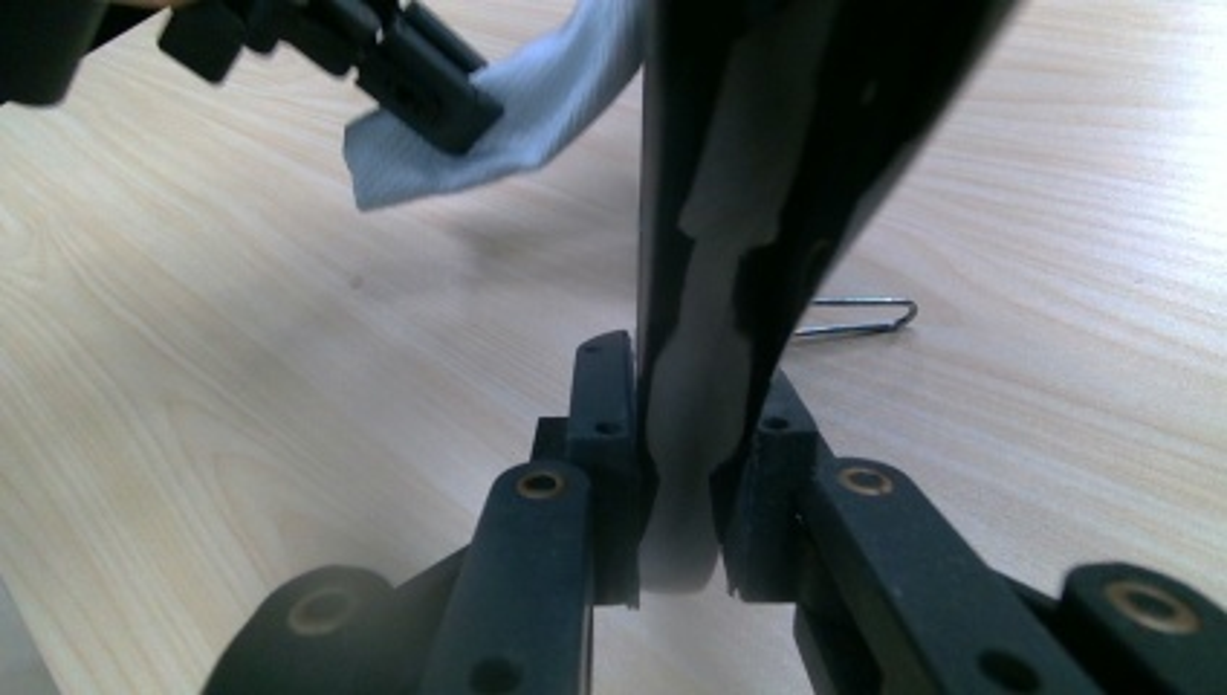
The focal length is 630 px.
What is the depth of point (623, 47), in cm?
19.4
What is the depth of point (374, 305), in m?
0.249
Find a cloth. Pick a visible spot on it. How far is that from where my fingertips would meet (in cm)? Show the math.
Where the fingertips would meet: pixel (662, 383), depth ≈ 11.2 cm
Cloth: pixel (565, 76), depth ≈ 19.7 cm
Forward = object depth - fingertip depth = 19.7 - 11.2 = 8.5 cm
Right of the fingertips ≈ -2.3 cm
Down from the fingertips ≈ -9.1 cm
Distance = sqrt(forward^2 + right^2 + down^2) = sqrt(8.5^2 + (-2.3)^2 + (-9.1)^2) = 12.7 cm
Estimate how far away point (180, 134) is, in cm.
36.9
